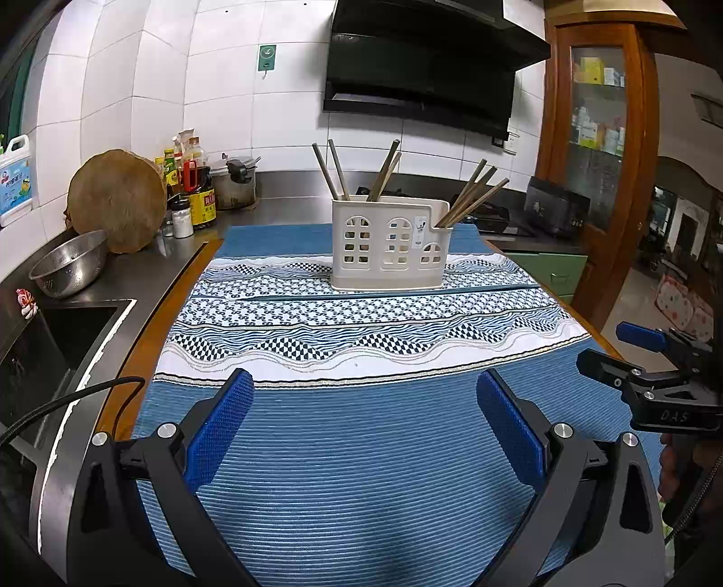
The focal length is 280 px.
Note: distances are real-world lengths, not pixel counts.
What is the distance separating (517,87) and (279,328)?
161.5cm

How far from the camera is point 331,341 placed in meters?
0.35

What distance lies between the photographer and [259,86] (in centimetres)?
86.4

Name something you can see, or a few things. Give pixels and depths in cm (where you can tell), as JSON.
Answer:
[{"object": "white plastic utensil holder", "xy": [389, 244], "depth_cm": 41.6}, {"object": "steel bowl", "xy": [70, 262]}, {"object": "sink", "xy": [49, 342]}, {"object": "blue cloth", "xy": [361, 451], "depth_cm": 22.3}, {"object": "round wooden board", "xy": [118, 201]}]

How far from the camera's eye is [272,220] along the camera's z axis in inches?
32.70

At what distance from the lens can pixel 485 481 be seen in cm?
19.2

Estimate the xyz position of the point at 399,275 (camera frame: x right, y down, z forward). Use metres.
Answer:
(0.055, -0.028, 0.446)

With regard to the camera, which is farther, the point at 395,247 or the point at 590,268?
the point at 590,268

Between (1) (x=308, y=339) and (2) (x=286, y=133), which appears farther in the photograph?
(2) (x=286, y=133)

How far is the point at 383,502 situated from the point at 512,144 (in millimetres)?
1612

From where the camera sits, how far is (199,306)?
14.78 inches

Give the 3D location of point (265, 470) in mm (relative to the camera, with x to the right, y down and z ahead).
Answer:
(-86, 155, 195)

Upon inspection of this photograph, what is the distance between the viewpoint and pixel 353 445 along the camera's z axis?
0.748 feet

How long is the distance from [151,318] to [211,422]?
448mm

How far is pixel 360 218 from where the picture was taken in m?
0.39

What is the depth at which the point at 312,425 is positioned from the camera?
0.797 feet

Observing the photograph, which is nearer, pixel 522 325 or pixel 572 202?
pixel 522 325

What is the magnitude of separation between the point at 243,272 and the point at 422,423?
1.314ft
